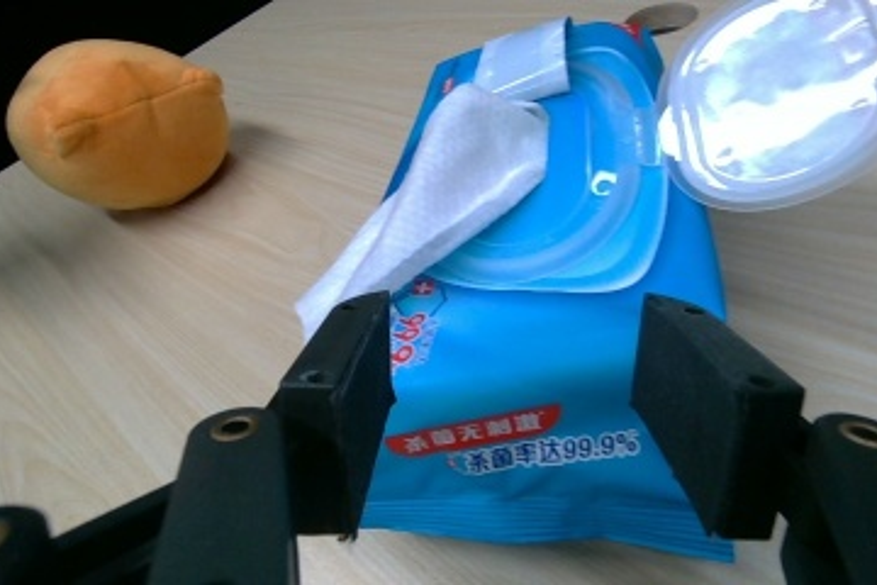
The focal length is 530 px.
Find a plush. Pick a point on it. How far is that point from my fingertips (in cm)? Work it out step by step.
Where the fingertips would meet: at (504, 323), depth ≈ 11.2 cm
Plush: at (115, 110), depth ≈ 32.2 cm
Forward = object depth − fingertip depth = 32.2 − 11.2 = 21.0 cm
Right of the fingertips ≈ -22.1 cm
Down from the fingertips ≈ -11.8 cm
Total distance = √(forward² + right² + down²) = √(21.0² + (-22.1)² + (-11.8)²) = 32.7 cm
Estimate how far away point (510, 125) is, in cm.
19.4
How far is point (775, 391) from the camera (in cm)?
6.6
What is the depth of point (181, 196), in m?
0.376
